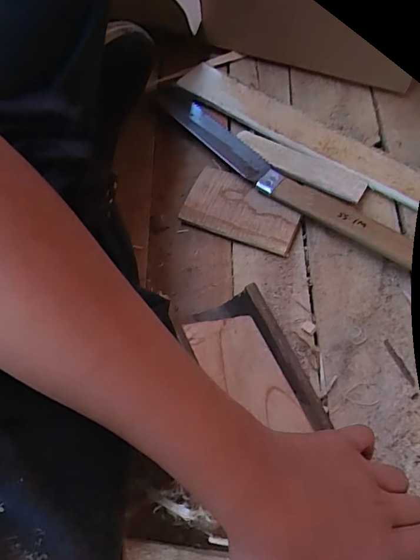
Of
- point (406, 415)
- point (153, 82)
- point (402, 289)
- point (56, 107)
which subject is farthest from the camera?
point (153, 82)

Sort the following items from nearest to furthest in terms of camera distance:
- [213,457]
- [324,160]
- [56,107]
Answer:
[213,457], [56,107], [324,160]

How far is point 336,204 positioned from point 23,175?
1.001 ft

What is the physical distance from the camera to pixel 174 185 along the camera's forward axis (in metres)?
0.444

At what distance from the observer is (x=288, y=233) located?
39.9cm

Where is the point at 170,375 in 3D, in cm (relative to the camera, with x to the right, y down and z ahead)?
(-1.9, 4.5, 19.5)

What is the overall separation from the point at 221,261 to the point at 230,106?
0.190 metres

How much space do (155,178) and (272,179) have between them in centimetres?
12.7

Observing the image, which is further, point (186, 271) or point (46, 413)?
point (186, 271)

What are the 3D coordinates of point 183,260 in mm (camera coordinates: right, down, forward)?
(-26, -19, 412)

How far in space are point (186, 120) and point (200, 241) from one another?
0.485 ft

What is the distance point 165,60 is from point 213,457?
450 mm

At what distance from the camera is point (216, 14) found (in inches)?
18.24

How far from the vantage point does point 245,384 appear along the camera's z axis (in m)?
0.302

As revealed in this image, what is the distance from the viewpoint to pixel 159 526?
312 millimetres

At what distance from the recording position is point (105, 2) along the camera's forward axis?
0.442 meters

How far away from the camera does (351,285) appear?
15.11 inches

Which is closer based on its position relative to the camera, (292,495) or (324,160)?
(292,495)

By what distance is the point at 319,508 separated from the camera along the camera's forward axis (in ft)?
0.703

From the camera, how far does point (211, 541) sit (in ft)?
0.993

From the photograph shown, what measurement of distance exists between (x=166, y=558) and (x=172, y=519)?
0.088 ft

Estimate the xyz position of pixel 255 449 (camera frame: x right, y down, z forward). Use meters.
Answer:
(0.023, 0.085, 0.209)

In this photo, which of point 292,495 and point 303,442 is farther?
point 303,442
